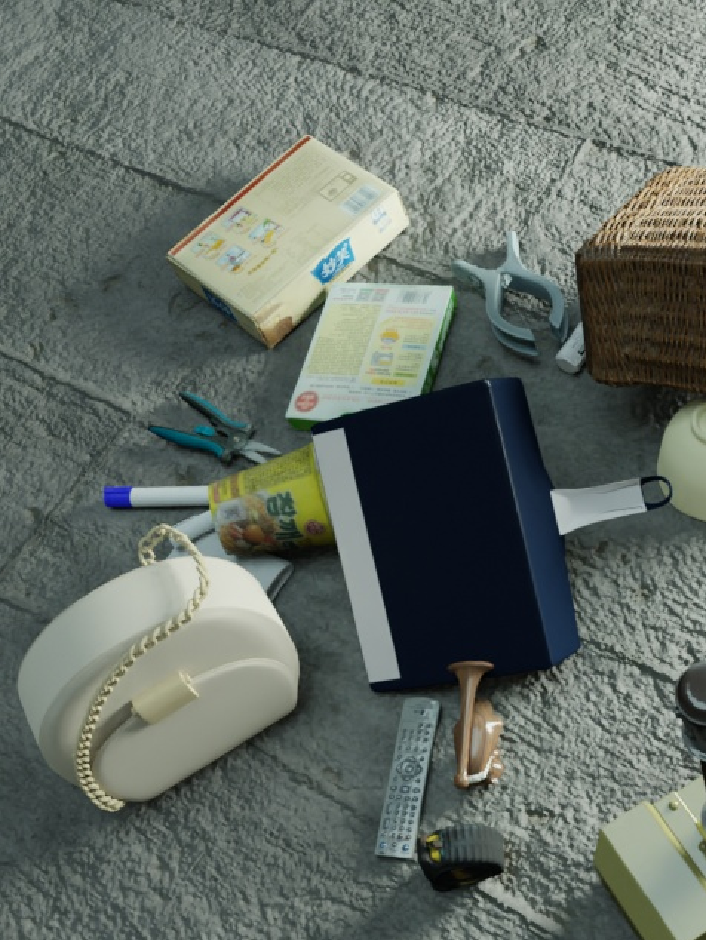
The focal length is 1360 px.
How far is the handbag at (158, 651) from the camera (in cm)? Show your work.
Edges: (34, 740), (267, 593)
Physical span parallel to the image plane ≈ 22.2 cm
Span in the image = √((267 - 34)² + (740 - 593)²) = 275 px
Depth = focal length × physical span / span in the image = 1360 × 22.2 / 275 = 109.8 cm
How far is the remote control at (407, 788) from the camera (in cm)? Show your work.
Edges: (423, 696), (394, 859)
Physical span parallel to the image plane ≈ 13.5 cm
Span in the image = √((423 - 394)² + (859 - 696)²) = 166 px
Depth = focal length × physical span / span in the image = 1360 × 13.5 / 166 = 110.6 cm
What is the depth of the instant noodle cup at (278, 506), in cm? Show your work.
Edges: (213, 520), (324, 494)
Physical span parallel to the image plane ≈ 10.2 cm
Span in the image = √((324 - 213)² + (520 - 494)²) = 114 px
Depth = focal length × physical span / span in the image = 1360 × 10.2 / 114 = 121.7 cm
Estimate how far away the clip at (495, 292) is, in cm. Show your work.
Edges: (506, 233), (566, 330)
Physical span parallel to the image plane ≈ 11.1 cm
Span in the image = √((566 - 506)² + (330 - 233)²) = 114 px
Depth = focal length × physical span / span in the image = 1360 × 11.1 / 114 = 132.4 cm
